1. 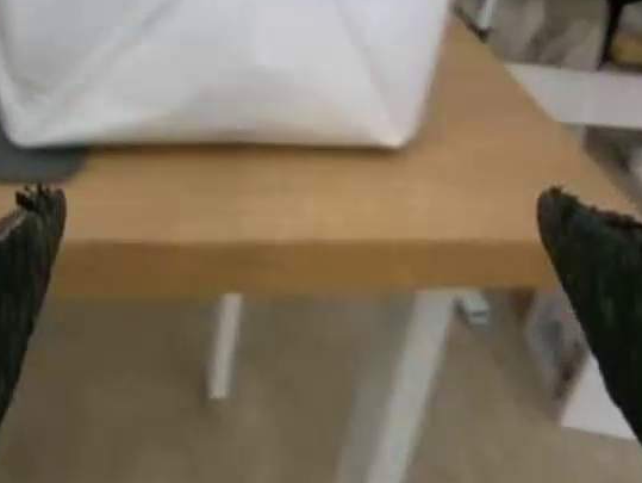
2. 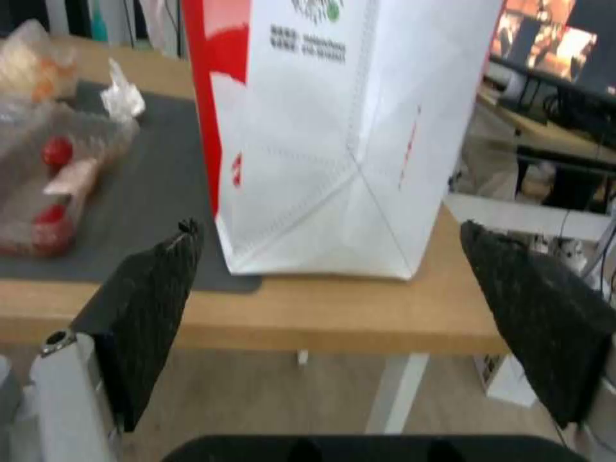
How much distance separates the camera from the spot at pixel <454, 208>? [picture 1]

33 cm

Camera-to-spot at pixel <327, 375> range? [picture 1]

140 cm

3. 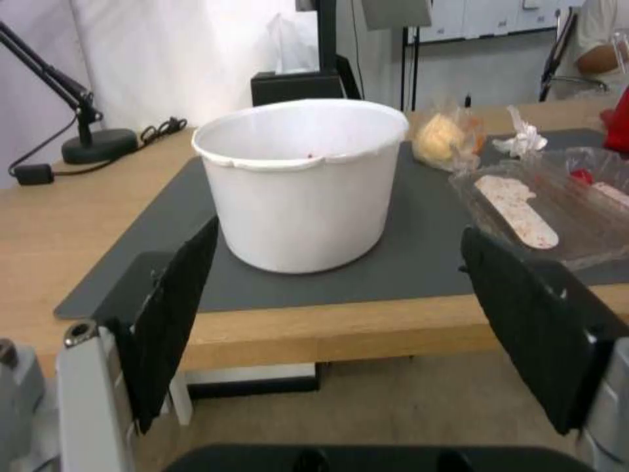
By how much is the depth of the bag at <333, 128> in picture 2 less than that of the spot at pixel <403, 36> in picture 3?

242 cm

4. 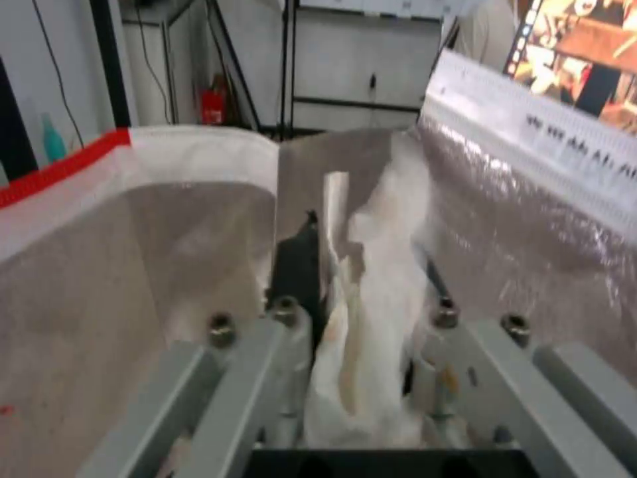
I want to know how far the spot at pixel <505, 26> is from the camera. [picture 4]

158 cm

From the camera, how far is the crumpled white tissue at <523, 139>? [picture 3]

49 cm

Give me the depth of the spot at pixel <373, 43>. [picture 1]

30 cm

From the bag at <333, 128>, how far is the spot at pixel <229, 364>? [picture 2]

112 cm

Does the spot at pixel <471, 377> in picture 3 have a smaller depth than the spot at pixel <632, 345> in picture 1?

no

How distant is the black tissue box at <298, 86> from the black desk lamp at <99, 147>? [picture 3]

42 cm

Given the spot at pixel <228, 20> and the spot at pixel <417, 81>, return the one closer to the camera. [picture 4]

the spot at pixel <228, 20>

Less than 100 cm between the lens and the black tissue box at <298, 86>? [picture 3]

yes

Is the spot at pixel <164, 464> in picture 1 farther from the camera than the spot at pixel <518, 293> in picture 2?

yes

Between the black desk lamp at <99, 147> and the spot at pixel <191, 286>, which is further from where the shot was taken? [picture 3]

the black desk lamp at <99, 147>

